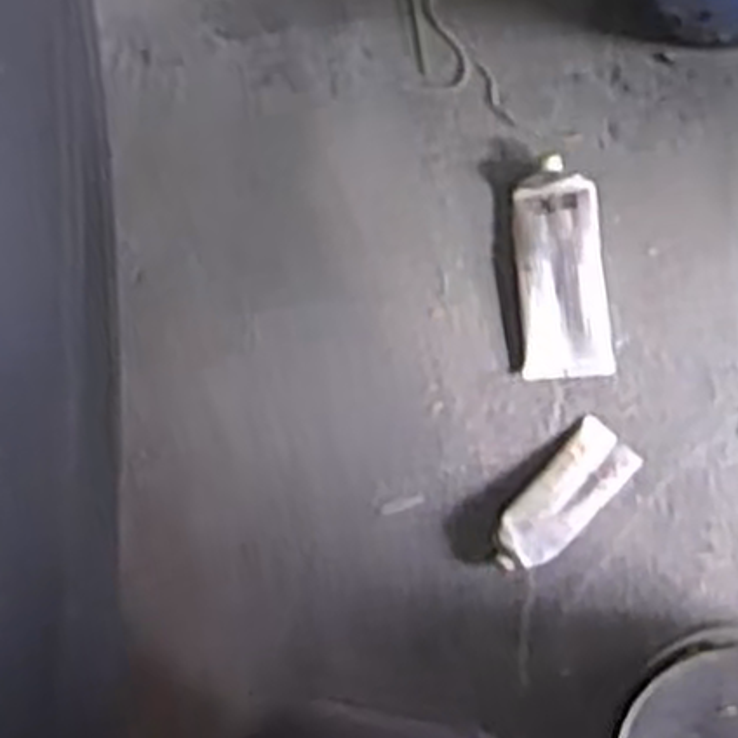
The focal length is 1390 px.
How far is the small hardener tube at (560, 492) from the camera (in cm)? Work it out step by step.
Edge pixels: (617, 434), (505, 570)
Physical size: about 11.4 cm
Size in the image = sqrt((617 - 505)^2 + (570 - 434)^2) = 176 px
Depth = focal length * physical size / size in the image = 1390 * 11.4 / 176 = 90.0 cm
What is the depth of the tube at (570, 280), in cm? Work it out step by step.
Edge pixels: (554, 153), (568, 380)
Physical size: about 14.7 cm
Size in the image = sqrt((568 - 554)^2 + (380 - 153)^2) = 227 px
Depth = focal length * physical size / size in the image = 1390 * 14.7 / 227 = 90.0 cm
